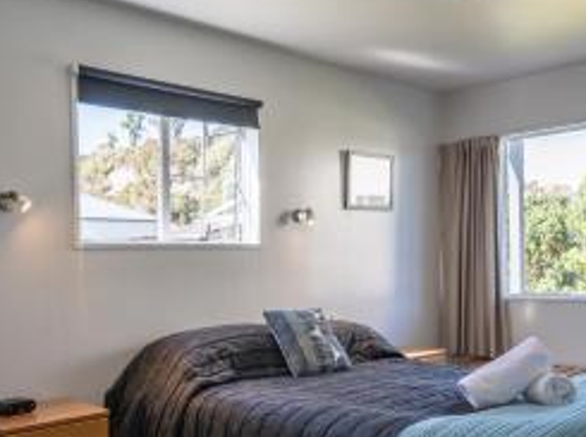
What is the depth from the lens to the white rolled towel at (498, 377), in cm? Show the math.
Edges: (467, 401), (548, 352)
Actual size across the view: about 36.8 cm
Apparent size = sqrt((548 - 467)^2 + (401 - 352)^2) = 95 px
Focal length: about 680 px
Distance from the camera = focal length * actual size / apparent size = 680 * 36.8 / 95 = 263.4 cm
